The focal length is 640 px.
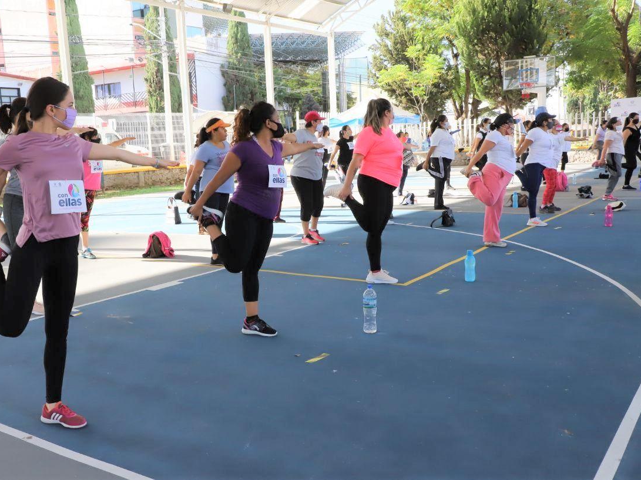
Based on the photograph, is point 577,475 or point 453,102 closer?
point 577,475

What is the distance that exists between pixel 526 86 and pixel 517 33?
3.10m

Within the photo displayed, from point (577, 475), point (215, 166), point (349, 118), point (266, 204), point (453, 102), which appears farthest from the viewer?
point (453, 102)

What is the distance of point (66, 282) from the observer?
3.43 m

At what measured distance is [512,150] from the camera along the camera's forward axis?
8584 millimetres

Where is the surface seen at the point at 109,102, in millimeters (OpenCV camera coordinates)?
(-18030, -11732, 53932)

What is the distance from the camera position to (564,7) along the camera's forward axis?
3090 cm

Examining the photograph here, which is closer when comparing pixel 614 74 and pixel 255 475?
pixel 255 475

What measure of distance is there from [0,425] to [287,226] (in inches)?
327

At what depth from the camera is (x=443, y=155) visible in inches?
507

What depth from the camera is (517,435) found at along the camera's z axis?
132 inches

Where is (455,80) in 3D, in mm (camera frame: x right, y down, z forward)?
(7584, -8961, 35923)

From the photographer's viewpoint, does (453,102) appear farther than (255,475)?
Yes

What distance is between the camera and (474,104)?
38.5m

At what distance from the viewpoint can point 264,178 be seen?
4.82m

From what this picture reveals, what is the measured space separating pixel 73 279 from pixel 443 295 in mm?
3795

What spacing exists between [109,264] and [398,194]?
30.7ft

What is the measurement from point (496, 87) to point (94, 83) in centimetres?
3569

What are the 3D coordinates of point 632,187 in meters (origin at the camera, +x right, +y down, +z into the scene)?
(7.58, -1.28, 15.67)

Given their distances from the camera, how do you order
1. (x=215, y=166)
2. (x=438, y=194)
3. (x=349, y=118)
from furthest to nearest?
(x=349, y=118) > (x=438, y=194) > (x=215, y=166)

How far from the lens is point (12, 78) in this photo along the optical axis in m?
41.8

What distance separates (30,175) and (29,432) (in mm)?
1423

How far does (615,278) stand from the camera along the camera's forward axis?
6784mm
